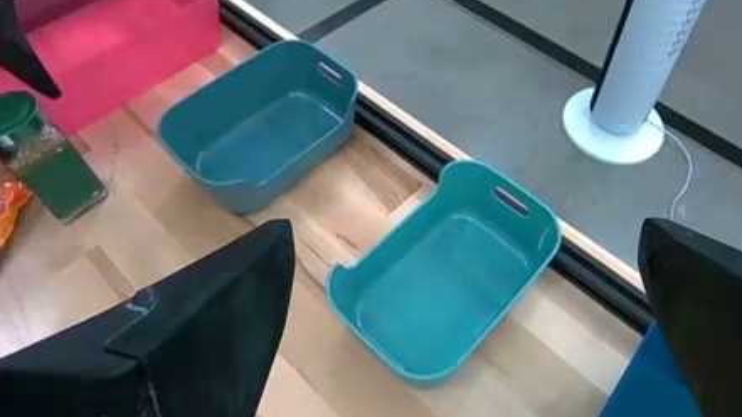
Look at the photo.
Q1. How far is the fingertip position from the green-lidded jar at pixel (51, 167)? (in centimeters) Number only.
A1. 42.1

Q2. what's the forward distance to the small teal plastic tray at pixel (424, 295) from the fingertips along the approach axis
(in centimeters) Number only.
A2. 25.2

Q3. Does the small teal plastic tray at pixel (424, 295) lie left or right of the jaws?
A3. left

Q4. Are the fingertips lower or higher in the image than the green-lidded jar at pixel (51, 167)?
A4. lower

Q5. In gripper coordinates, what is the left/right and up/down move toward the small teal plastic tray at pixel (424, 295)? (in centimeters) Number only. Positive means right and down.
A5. -1.4, 18.6

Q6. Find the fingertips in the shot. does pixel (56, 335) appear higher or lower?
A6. lower

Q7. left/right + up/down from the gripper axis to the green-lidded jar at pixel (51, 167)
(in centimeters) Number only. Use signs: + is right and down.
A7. -29.5, 9.6

